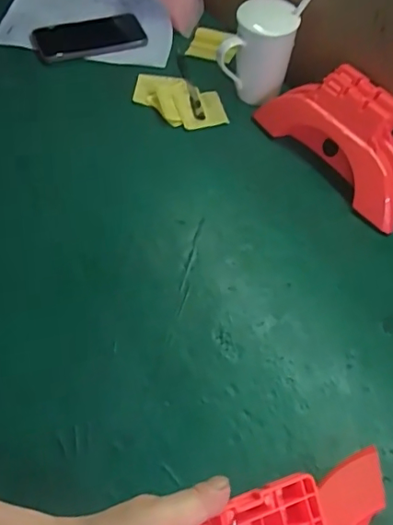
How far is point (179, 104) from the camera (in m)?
0.73
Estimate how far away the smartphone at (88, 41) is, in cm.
80.3
